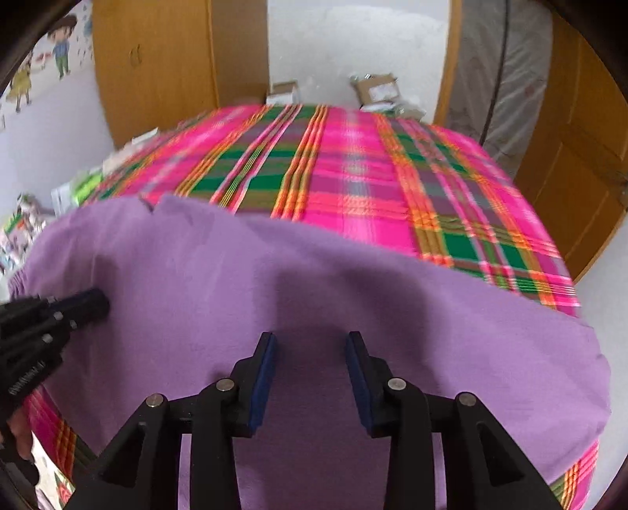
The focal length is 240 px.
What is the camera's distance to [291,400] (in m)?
0.11

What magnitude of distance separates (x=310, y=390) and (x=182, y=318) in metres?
0.09

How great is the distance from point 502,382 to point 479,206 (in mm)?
230

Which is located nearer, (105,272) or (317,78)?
(105,272)

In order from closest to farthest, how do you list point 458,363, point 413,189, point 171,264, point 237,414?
point 237,414 < point 458,363 < point 171,264 < point 413,189

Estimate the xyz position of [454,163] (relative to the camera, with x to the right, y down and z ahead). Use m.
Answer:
(0.238, -0.186, 0.318)

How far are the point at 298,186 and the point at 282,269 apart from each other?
142 millimetres

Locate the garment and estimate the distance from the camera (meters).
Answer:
[393,283], 0.132 meters

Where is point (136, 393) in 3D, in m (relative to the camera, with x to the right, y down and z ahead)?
(-0.108, 0.072, 0.106)

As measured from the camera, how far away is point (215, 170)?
281 millimetres

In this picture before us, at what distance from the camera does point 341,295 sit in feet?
0.43

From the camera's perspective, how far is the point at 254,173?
0.880ft

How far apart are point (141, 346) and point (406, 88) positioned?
146.0 centimetres

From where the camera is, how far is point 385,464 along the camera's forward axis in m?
0.09

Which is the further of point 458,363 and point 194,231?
point 194,231

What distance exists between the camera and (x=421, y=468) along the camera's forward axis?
1.58 inches

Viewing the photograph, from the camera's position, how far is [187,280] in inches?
5.53

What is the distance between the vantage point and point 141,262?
0.15 m
